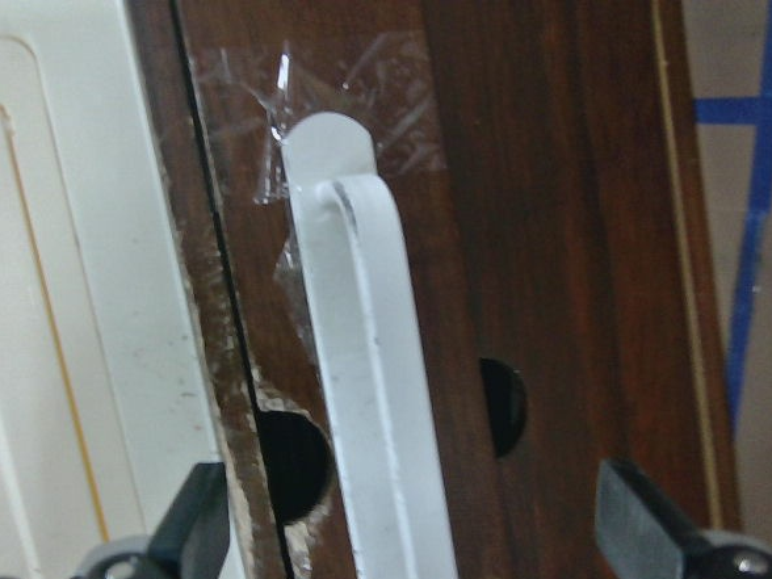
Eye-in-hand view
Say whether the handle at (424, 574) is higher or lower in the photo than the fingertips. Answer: Lower.
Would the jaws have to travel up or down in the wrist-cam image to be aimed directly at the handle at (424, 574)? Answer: Down.
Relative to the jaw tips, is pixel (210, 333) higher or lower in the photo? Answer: Higher.
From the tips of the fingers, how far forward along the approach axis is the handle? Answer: About 0.8 cm.
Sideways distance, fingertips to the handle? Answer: Right by 0.5 cm.
